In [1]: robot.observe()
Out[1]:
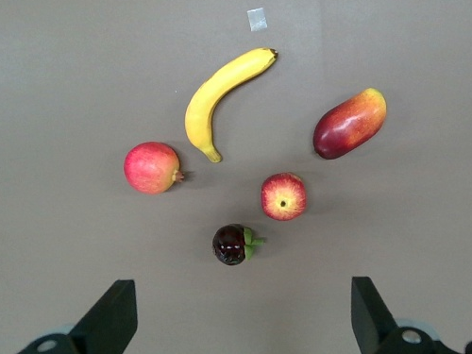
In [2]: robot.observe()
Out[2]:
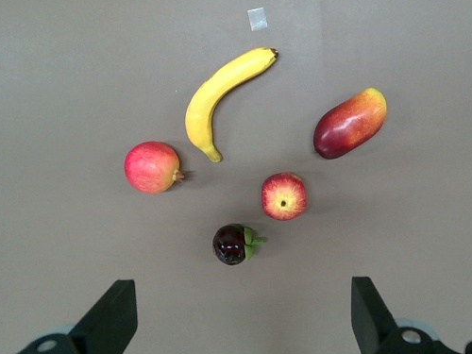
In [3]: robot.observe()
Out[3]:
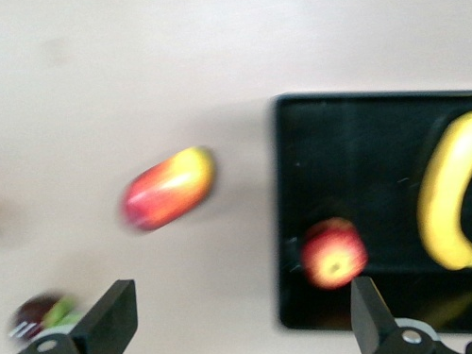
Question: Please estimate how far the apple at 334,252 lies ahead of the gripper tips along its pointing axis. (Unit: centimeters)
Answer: 22.5 cm

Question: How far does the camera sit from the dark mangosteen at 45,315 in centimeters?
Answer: 45.6 cm

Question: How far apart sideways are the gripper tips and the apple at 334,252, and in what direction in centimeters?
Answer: right: 8.1 cm

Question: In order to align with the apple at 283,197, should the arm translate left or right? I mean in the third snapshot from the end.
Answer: right

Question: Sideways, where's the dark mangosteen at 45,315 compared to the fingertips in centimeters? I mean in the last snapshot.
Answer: left: 27.1 cm

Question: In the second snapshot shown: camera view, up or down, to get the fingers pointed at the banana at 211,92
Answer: up

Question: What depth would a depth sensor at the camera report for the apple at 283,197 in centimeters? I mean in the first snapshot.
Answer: 52.0 cm

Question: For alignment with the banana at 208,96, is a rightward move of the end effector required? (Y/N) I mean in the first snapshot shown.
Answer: N

